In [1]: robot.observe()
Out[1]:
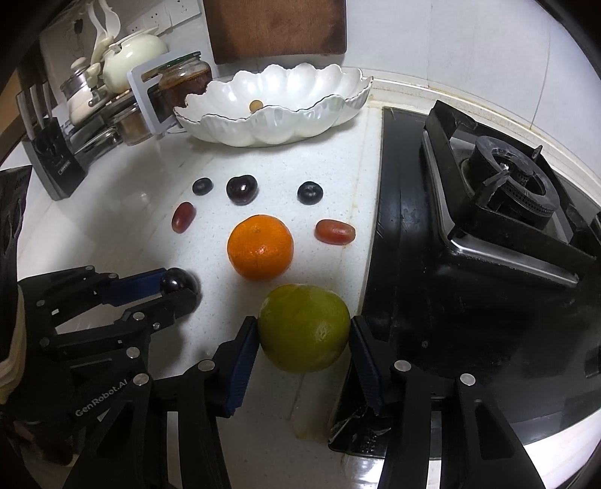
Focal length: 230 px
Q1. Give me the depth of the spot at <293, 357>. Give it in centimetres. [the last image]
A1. Approximately 9.9 centimetres.

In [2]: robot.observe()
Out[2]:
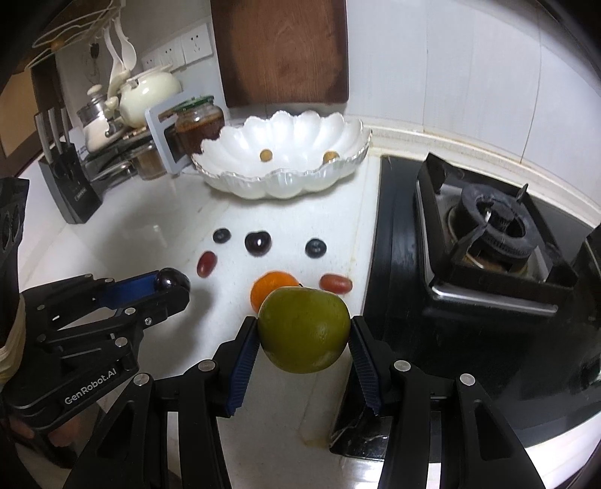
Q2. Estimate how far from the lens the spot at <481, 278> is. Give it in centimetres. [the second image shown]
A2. Approximately 15.6 centimetres.

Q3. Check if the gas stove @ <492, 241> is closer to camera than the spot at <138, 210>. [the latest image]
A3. Yep.

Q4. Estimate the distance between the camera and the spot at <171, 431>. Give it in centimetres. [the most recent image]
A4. Approximately 13.3 centimetres.

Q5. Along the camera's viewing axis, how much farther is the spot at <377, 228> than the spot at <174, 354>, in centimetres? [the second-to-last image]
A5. Approximately 3.9 centimetres.

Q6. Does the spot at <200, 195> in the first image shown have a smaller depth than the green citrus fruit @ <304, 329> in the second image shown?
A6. Nope.

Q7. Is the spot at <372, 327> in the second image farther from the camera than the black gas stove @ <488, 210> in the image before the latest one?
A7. Yep.

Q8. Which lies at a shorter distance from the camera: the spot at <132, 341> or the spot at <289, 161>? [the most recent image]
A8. The spot at <132, 341>.

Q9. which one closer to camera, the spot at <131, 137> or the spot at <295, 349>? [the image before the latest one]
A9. The spot at <295, 349>.

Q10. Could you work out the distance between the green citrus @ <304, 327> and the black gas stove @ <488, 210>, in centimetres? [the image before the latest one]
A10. Approximately 14.0 centimetres.

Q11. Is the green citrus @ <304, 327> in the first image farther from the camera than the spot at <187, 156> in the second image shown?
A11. Nope.

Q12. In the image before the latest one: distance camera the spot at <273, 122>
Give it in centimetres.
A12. Approximately 19.6 centimetres.

